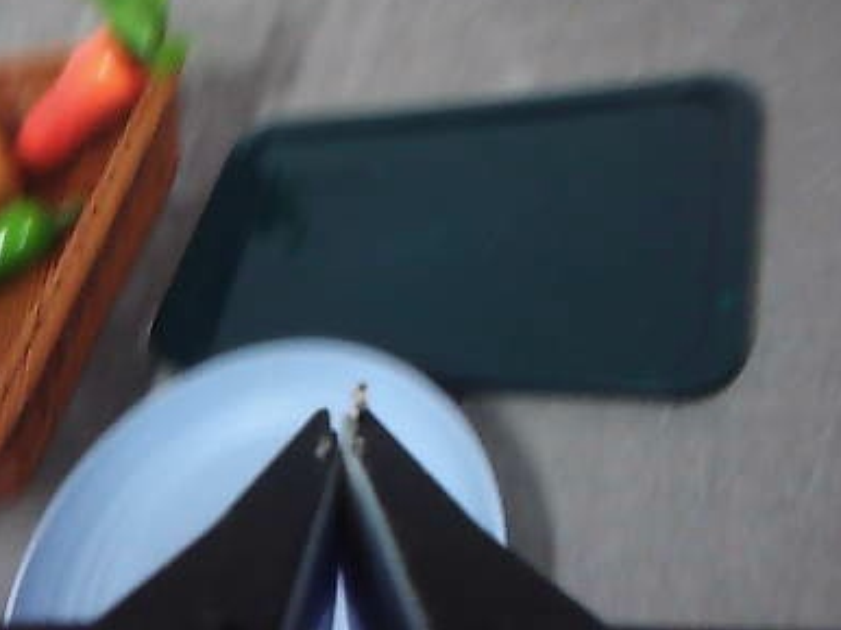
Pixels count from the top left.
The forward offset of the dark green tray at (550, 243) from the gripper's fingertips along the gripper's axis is 285 millimetres.
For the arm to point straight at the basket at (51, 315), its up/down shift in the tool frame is 117 millimetres down.
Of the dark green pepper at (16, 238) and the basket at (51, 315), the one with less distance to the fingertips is the basket.
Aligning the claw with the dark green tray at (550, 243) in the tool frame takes 88 millimetres to the right and 78 millimetres down.
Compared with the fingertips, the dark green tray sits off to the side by 88 millimetres to the right.
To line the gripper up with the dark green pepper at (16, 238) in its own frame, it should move 173 millimetres to the left and 114 millimetres down.
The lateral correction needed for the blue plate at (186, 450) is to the left.
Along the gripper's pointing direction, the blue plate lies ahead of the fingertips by 256 millimetres.
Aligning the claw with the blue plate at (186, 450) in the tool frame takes 67 millimetres to the left and 161 millimetres down.
